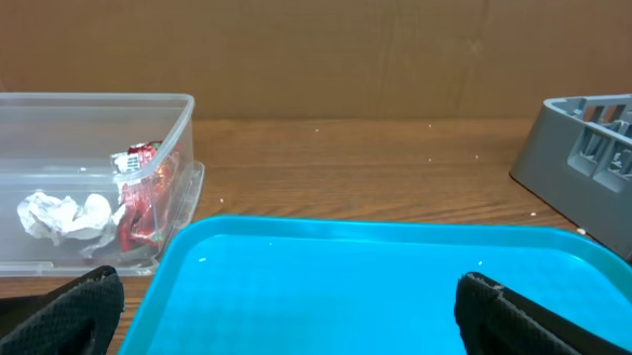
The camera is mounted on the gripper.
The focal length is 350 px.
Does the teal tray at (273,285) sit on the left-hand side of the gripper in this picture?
Yes
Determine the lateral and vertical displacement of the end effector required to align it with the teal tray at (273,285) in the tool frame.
It's 0.014 meters to the left and 0.155 meters down in the gripper's frame.
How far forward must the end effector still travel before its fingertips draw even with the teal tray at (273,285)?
0.152 meters or so.
